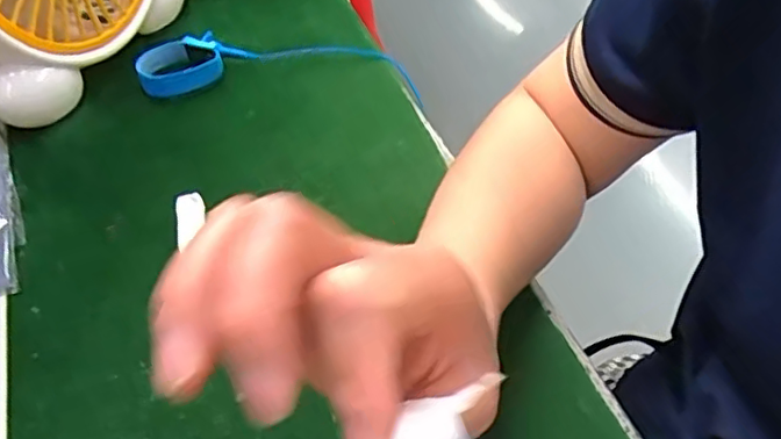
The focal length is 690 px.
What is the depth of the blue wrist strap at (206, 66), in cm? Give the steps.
Edge pixels: (135, 65), (403, 68)
Real size ~ 21.4 cm
Apparent size = sqrt((403 - 135)**2 + (68 - 65)**2) = 268 px
Distance = focal length * real size / apparent size = 690 * 21.4 / 268 = 55.1 cm
